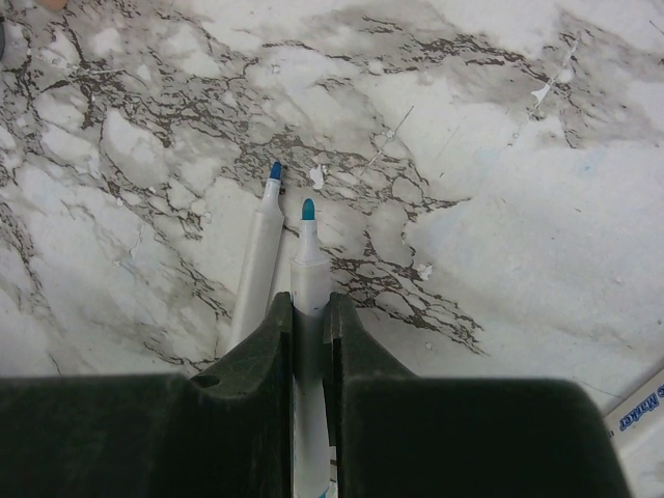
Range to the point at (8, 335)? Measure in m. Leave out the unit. 0.201
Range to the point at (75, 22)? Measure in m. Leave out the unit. 0.179
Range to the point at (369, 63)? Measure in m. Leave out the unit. 0.154
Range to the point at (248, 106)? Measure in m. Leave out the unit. 0.165
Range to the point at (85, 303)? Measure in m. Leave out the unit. 0.190
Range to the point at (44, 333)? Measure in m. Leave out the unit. 0.196
